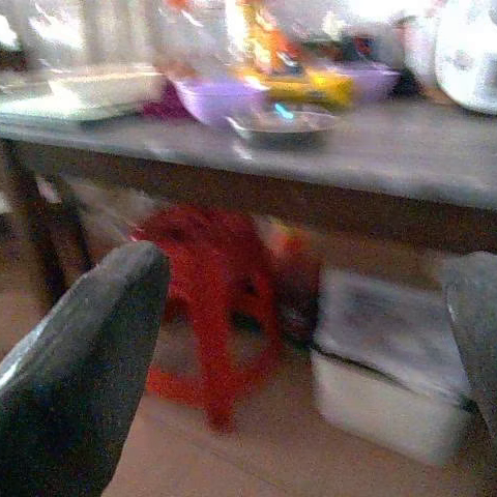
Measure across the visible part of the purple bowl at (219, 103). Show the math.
True span ≈ 12.8 cm
Endpoints: (183, 104), (263, 102)
Span in the image = √((263 - 183)² + (104 - 102)²) = 80 px
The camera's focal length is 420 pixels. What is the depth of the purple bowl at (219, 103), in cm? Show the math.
Distance = focal length × true span / span in the image = 420 × 12.8 / 80 = 67.2 cm
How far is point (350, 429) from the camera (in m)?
0.982
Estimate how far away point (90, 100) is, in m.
0.787
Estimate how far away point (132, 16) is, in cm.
127.6
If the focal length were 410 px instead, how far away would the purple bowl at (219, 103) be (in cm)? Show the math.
Distance = focal length × true span / span in the image = 410 × 12.8 / 80 = 65.6 cm
